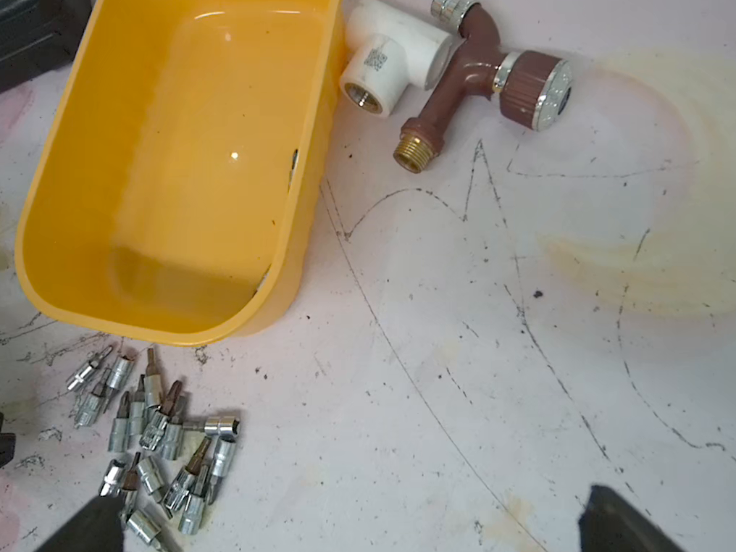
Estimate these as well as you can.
**Question:** From the camera's perspective, should a hand pushing the brown tap sideways toward the gripper start on its right or left side?
**Answer:** right

**Question:** In a left-right flipped copy of this image, is the brown tap to the left or right of the gripper?
**Answer:** left

